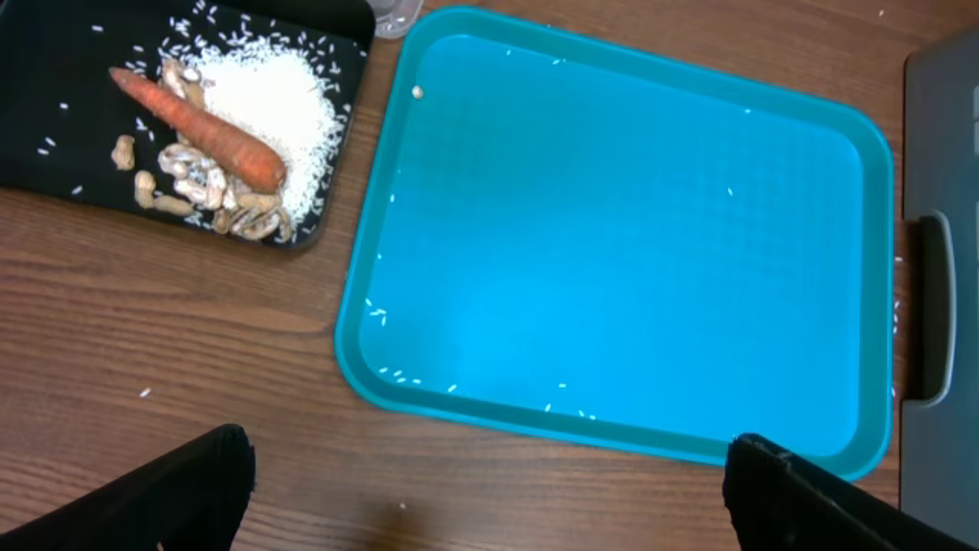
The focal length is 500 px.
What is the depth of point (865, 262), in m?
0.407
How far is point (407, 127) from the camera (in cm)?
36.9
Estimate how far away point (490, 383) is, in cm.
34.8
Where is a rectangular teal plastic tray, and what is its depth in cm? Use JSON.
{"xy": [614, 230], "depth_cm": 38.0}
